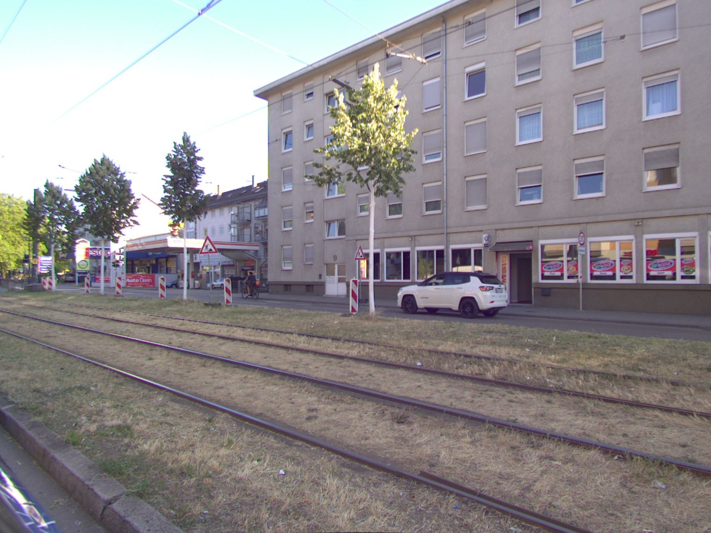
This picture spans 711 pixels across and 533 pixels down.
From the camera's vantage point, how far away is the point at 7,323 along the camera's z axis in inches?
567

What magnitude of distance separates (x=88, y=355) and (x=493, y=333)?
820cm

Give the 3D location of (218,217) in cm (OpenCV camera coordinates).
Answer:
(-2045, -704, 6640)

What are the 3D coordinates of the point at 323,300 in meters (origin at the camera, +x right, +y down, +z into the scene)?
(-1.86, 1.98, 26.11)

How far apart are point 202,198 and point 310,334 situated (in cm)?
1189

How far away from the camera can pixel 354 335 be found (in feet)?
33.9

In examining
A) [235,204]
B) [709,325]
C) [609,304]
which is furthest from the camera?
[235,204]

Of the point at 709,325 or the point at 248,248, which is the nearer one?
the point at 709,325

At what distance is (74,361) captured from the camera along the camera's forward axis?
735cm

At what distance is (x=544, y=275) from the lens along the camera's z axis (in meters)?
20.1

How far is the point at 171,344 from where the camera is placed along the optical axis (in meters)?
9.42

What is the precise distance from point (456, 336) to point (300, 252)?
70.2 ft

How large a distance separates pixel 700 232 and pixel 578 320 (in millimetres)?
5532

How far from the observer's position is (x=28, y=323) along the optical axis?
1411 centimetres

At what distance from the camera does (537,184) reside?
19.8 meters

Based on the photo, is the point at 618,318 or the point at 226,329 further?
the point at 618,318

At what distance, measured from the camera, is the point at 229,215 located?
64693 millimetres

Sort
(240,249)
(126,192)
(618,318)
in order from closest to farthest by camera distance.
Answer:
(618,318) → (126,192) → (240,249)

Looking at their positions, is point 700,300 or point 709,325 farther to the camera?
point 700,300

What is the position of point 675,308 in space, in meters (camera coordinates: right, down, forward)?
(11.92, 1.54, 16.36)

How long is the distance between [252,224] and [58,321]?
45999mm

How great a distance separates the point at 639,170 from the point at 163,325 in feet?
58.9

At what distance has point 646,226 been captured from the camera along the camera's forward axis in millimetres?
16994
